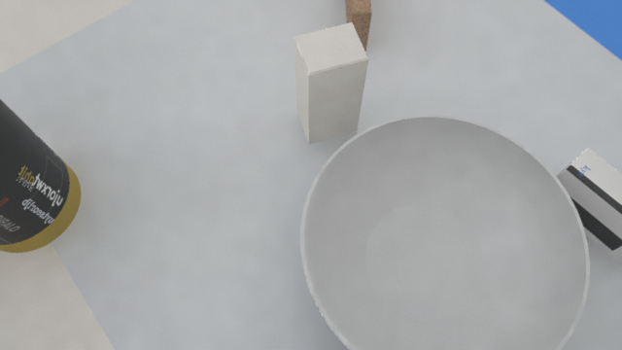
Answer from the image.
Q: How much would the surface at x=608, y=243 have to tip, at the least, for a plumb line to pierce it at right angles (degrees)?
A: Roughly 90 deg
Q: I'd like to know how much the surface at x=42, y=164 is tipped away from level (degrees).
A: Roughly 90 deg
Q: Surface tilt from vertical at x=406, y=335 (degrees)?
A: Roughly 61 deg
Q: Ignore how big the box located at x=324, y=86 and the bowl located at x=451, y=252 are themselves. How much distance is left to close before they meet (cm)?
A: Roughly 2cm
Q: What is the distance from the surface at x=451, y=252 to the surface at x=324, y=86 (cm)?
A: Roughly 11cm
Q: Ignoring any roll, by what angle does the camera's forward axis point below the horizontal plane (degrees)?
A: Roughly 65 deg
